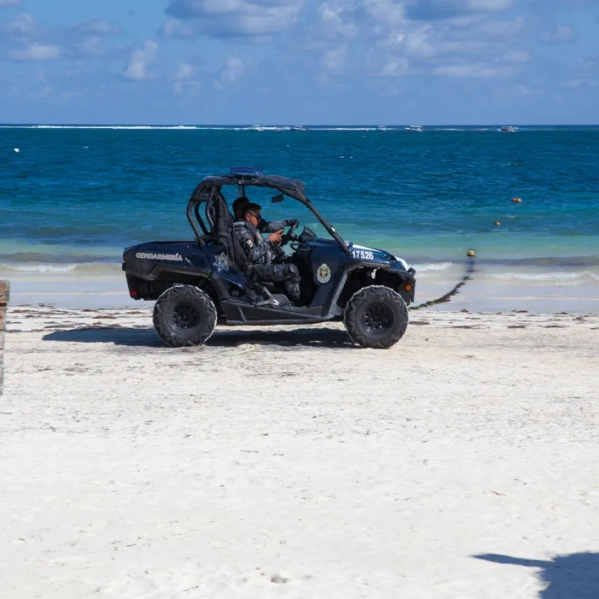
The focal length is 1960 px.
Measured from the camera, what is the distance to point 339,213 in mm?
56019

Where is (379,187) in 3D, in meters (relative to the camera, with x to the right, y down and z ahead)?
(2.96, -4.12, 72.19)

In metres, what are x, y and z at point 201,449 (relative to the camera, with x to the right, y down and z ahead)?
(-0.61, 0.93, 12.21)

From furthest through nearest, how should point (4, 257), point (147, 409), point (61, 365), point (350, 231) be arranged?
point (350, 231), point (4, 257), point (61, 365), point (147, 409)

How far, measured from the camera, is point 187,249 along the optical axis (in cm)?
1868

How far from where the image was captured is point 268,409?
14.1 m

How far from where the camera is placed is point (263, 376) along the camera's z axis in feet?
53.6

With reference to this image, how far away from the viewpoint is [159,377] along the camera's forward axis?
53.2 feet

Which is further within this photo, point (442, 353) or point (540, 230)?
point (540, 230)

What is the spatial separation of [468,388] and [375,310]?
128 inches

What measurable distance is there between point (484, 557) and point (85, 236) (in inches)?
1404

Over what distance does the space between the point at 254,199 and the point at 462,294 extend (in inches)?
1145

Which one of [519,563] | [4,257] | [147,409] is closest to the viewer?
[519,563]

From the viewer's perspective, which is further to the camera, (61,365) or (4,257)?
(4,257)

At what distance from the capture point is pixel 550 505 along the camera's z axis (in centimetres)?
1033

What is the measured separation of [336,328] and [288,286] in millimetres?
2605

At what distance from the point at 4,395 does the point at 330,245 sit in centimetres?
478

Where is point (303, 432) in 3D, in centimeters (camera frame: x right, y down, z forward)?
(3, 88, 1293)

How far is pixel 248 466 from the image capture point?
11.5 meters

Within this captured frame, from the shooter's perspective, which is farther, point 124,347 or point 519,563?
point 124,347

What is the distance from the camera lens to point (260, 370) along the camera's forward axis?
16.8 metres

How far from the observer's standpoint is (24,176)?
78947 millimetres

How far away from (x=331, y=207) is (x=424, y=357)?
1591 inches
